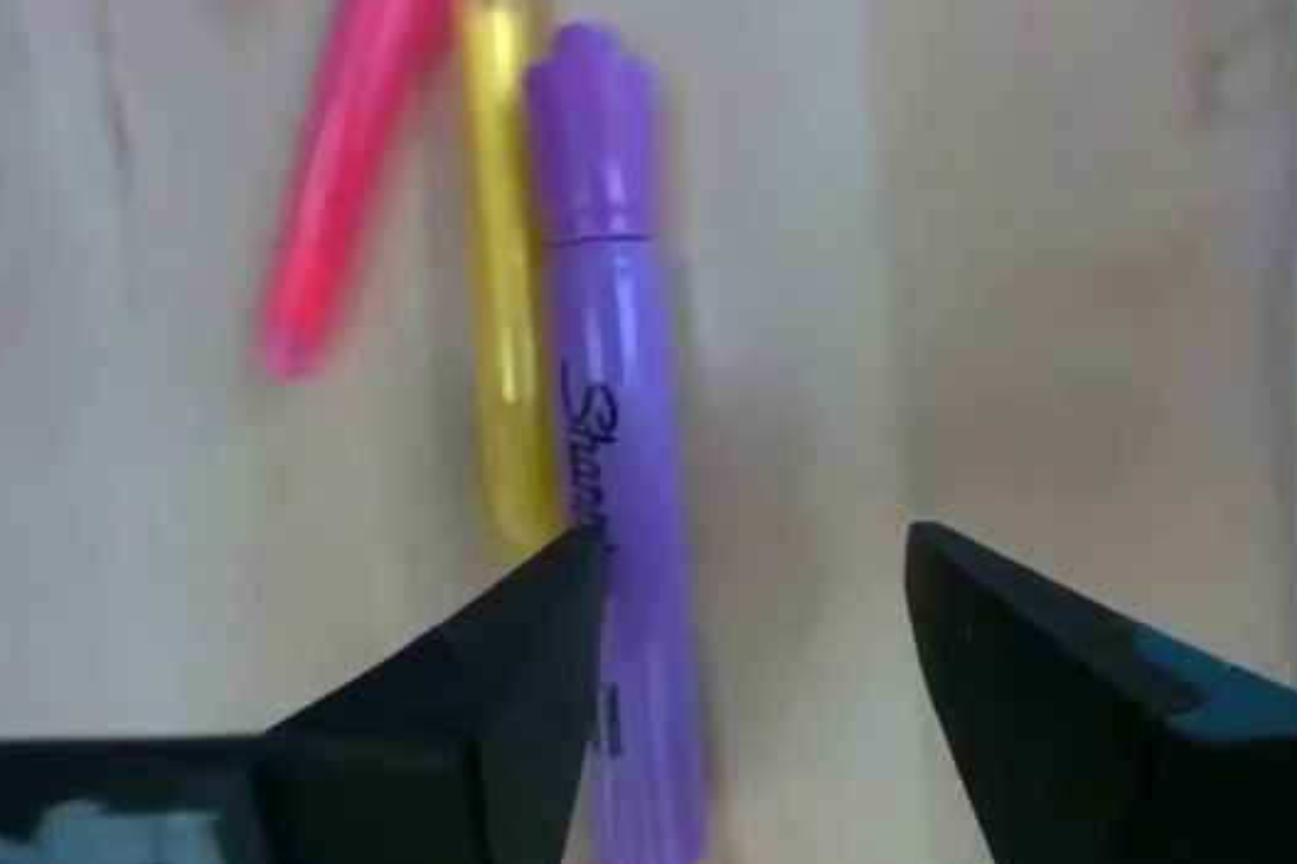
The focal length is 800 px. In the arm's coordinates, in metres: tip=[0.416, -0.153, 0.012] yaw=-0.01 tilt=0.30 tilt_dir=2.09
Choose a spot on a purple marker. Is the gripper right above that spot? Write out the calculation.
Purple marker: at (591, 82)
Going straight down, the gripper lands at: (777, 540)
Error right in the picture ≈ -0.025 m
Error up in the picture ≈ 0.065 m
Picture right, in the arm's axes = (cos(yaw), sin(yaw)) = (cos(-0.01), sin(-0.01)) = (1.000, -0.010)
Picture up, in the arm's axes = (-sin(yaw), cos(yaw)) = (0.010, 1.000)
Move = error right × picture right + error up × picture up = -0.025 × (1.000, -0.010) + 0.065 × (0.010, 1.000) = (-0.024, 0.065) m
Target = tip + move = (0.416, -0.153) + (-0.024, 0.065) = (0.392, -0.088) m
Length of the move = √((-0.024)² + 0.065²) = 0.069 m
Lined up (within 0.02 m)? 0.069 ≥ 0.02, so no
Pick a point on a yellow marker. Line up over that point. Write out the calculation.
Yellow marker: at (505, 168)
Going straight down, the gripper lands at: (777, 540)
Error right in the picture ≈ -0.040 m
Error up in the picture ≈ 0.056 m
Picture right, in the arm's axes = (cos(yaw), sin(yaw)) = (cos(-0.01), sin(-0.01)) = (1.000, -0.010)
Picture up, in the arm's axes = (-sin(yaw), cos(yaw)) = (0.010, 1.000)
Move = error right × picture right + error up × picture up = -0.040 × (1.000, -0.010) + 0.056 × (0.010, 1.000) = (-0.039, 0.056) m
Target = tip + move = (0.416, -0.153) + (-0.039, 0.056) = (0.377, -0.097) m
Length of the move = √((-0.039)² + 0.056²) = 0.068 m
Lined up to begin with (within 0.02 m)? 0.068 ≥ 0.02, so no
